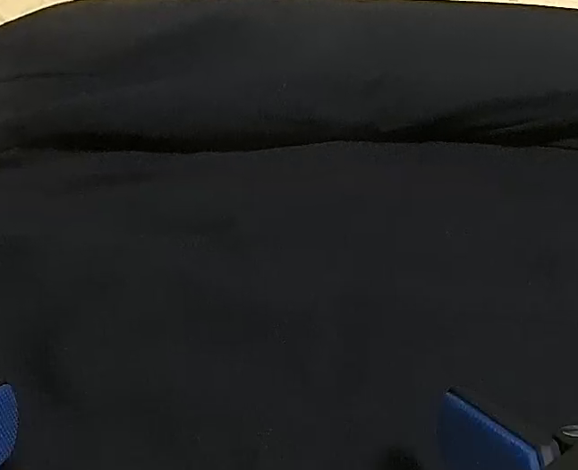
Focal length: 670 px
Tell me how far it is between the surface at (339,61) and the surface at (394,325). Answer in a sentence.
From the surface at (339,61) to the surface at (394,325) it is 14.9 centimetres.

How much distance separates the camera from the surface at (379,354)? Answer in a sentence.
Looking through the camera, the surface at (379,354) is about 21.2 centimetres away.

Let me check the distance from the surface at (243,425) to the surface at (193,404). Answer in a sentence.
The Euclidean distance from the surface at (243,425) to the surface at (193,404) measures 1.7 centimetres.

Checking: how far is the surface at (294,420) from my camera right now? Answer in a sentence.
The surface at (294,420) sits 19.6 centimetres from the camera.

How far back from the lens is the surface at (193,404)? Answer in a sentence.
In camera coordinates, the surface at (193,404) has a depth of 20.0 centimetres.

